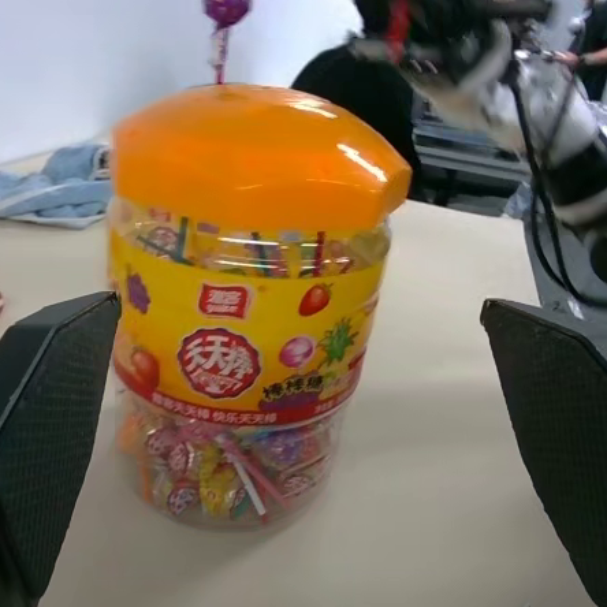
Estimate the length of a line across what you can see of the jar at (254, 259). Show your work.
Physical span ≈ 20.1 cm
Opposite edges: (237, 526), (266, 88)
Apparent span = √((266 - 237)² + (526 - 88)²) = 439 px
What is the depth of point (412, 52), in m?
0.317
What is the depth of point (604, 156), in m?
0.367
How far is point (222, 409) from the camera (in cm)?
22.3
